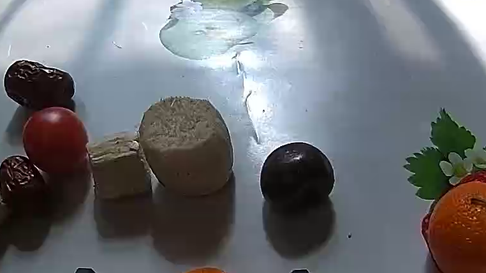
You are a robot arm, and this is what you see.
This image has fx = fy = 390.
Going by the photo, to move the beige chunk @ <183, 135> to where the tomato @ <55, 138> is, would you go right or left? left
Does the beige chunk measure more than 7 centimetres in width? No.
